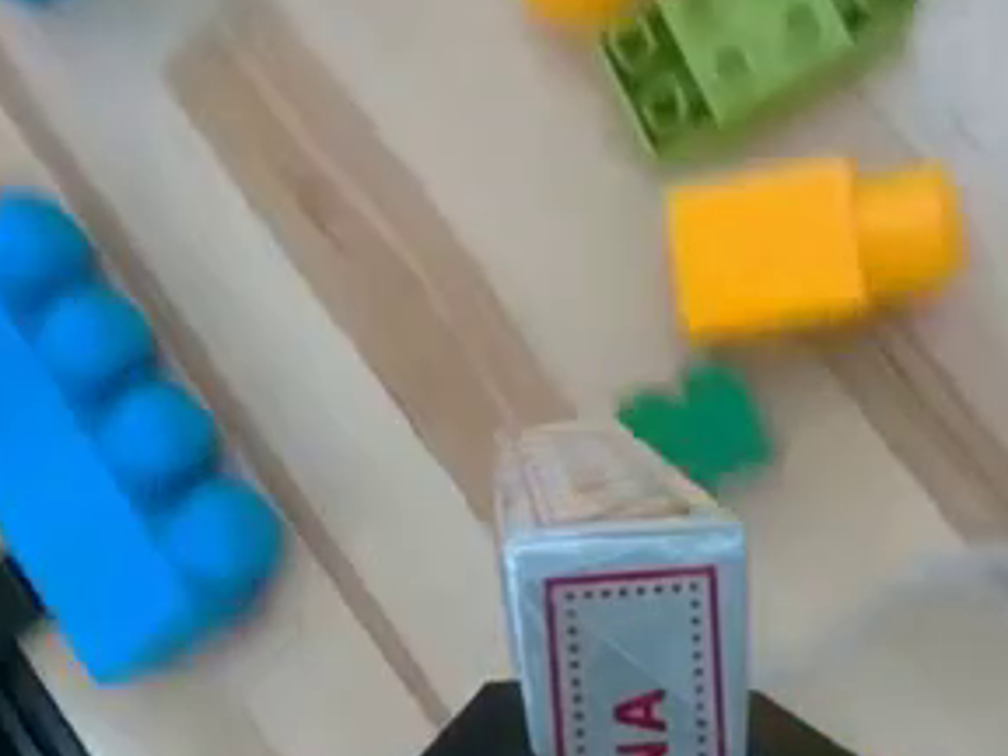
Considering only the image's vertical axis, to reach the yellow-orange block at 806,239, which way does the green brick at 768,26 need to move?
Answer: down
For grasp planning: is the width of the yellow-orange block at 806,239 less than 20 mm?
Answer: no
